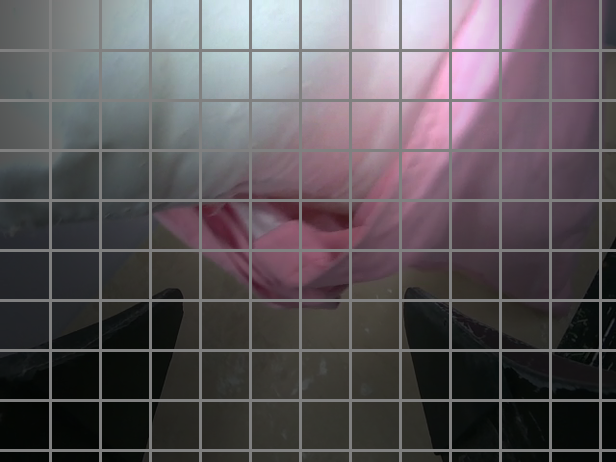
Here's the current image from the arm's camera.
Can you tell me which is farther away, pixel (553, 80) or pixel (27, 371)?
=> pixel (553, 80)
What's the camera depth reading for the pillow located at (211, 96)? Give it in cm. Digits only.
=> 11.4
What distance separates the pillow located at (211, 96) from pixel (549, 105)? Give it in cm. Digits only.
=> 23.3
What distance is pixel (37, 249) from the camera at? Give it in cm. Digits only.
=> 60.4
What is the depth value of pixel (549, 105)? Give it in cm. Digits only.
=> 24.5
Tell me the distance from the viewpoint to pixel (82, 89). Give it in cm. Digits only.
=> 9.9
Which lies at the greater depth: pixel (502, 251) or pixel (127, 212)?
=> pixel (502, 251)
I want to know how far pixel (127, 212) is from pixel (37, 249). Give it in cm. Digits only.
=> 60.7
